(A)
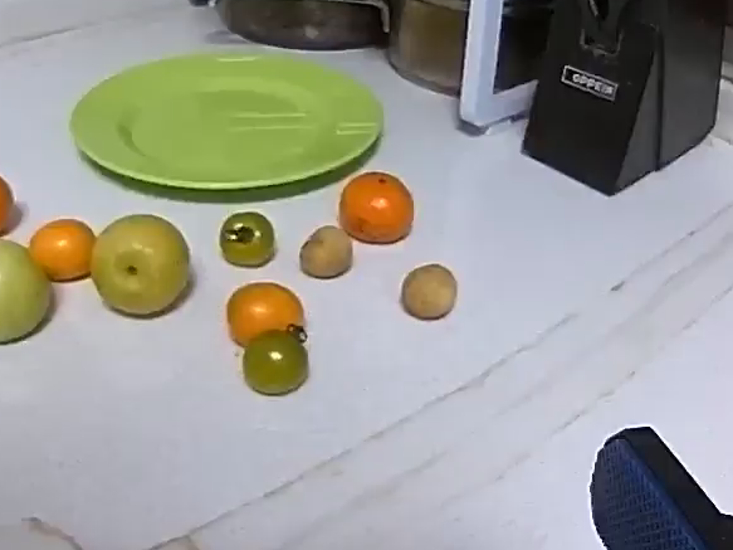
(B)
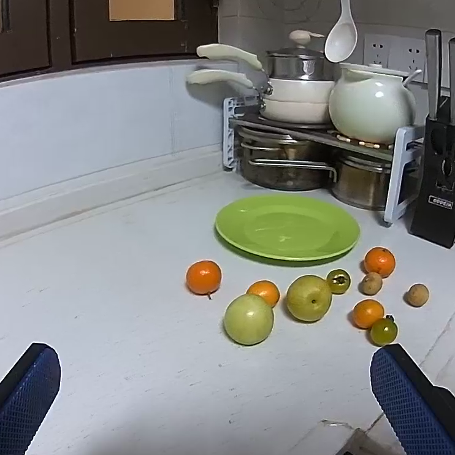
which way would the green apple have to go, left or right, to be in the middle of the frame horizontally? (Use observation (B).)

left

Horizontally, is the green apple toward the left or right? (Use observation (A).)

left

